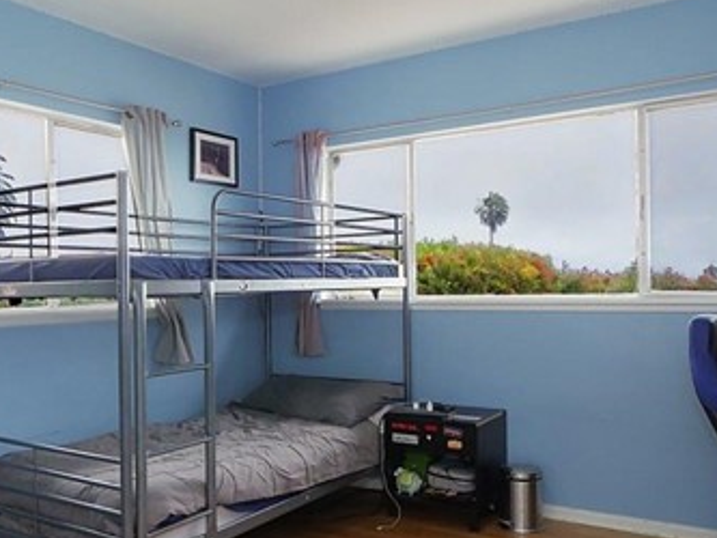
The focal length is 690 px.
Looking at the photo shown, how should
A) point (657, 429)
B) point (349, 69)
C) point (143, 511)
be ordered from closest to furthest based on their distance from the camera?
point (143, 511) → point (657, 429) → point (349, 69)

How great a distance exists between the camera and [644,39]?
139 inches

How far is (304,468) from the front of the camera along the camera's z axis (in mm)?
3239

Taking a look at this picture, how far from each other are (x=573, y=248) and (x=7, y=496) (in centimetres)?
299

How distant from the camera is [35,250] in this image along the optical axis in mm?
3344

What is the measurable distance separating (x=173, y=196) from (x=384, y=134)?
1.34 metres

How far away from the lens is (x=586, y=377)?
142 inches

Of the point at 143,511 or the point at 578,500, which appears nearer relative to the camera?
the point at 143,511

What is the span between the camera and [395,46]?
13.4 ft

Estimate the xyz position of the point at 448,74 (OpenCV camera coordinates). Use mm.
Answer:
(529, -1132, 4111)

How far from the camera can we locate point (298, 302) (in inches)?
177

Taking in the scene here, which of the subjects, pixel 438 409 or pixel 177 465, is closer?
pixel 177 465

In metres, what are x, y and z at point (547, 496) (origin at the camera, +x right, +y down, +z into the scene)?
(1.04, 1.25, 3.70)

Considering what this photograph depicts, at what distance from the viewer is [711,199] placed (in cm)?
340

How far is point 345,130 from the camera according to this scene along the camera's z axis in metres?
4.46

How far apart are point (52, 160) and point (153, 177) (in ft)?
1.67

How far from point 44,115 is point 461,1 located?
2142mm

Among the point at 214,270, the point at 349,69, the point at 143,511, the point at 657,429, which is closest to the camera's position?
the point at 143,511

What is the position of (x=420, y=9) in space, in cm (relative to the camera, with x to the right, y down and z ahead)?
(31, -129, 355)

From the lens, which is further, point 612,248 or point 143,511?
point 612,248

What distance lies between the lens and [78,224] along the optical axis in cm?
369

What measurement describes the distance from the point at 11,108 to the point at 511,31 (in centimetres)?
261

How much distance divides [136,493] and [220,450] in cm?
79
